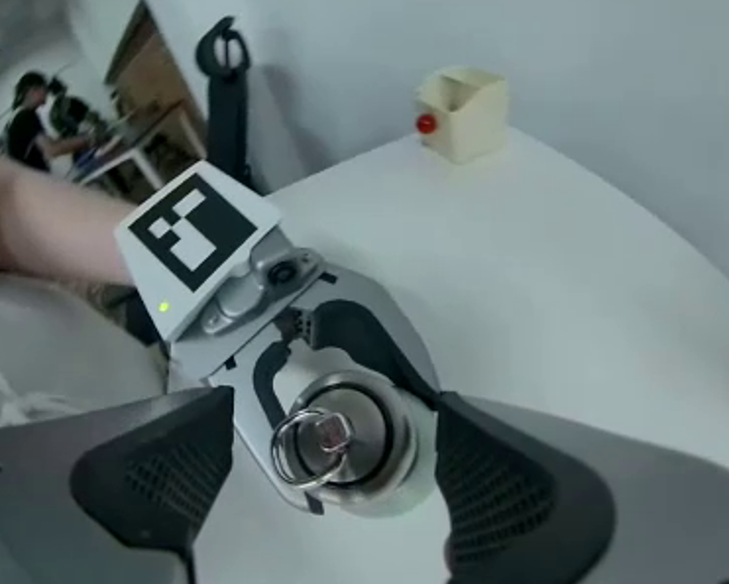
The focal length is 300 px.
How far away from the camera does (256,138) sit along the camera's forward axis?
3.875ft

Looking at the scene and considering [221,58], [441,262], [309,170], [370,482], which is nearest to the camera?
[370,482]

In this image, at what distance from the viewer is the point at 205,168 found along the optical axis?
0.165 meters

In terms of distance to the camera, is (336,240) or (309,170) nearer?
(336,240)

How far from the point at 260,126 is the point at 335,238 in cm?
108.9

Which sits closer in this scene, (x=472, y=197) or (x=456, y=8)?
(x=472, y=197)

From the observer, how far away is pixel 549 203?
32.8cm

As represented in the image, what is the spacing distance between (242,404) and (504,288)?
0.253m

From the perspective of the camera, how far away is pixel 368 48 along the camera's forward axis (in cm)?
62.7

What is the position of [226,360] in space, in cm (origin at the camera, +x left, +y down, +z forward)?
(7.8, 4.1, 16.0)

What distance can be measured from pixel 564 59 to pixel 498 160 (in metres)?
0.281

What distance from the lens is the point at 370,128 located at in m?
0.862

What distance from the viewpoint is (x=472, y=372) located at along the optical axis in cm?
25.1

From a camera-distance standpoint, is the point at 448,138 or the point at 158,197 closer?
the point at 158,197

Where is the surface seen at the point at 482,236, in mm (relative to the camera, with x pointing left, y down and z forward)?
(-137, -61, 329)

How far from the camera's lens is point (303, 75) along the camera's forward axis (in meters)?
0.851

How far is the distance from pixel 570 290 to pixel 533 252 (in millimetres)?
57

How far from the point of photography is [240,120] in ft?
1.986

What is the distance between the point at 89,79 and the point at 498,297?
17.174 ft

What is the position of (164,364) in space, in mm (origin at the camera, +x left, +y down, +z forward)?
(254, 100, 334)

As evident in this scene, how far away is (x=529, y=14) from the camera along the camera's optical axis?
0.363m

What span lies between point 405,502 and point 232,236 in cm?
17.0

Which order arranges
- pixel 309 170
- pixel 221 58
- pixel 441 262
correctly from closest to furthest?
pixel 441 262, pixel 221 58, pixel 309 170
